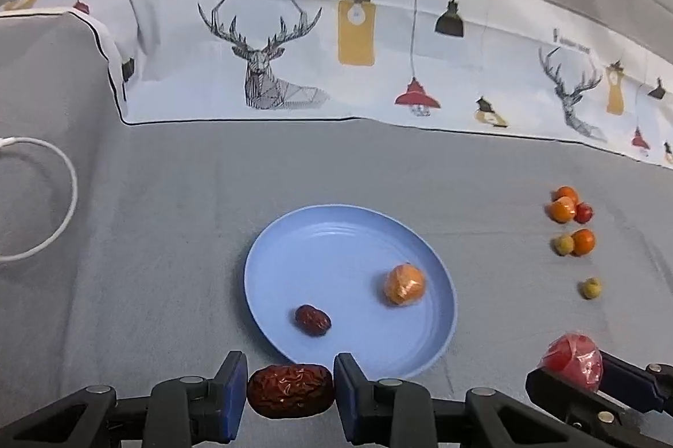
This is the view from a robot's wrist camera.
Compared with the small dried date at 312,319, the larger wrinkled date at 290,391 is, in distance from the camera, closer.
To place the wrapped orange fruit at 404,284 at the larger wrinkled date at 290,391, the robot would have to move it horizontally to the left in the image.
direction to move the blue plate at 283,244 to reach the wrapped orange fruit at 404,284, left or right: right
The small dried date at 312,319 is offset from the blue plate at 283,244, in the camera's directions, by 1.0 inches right, 2.6 inches down and 2.2 inches back.
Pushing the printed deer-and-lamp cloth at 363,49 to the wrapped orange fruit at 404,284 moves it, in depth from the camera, closer
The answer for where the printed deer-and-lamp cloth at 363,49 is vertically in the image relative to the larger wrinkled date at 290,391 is up.
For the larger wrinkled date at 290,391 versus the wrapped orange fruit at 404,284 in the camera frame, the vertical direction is down.
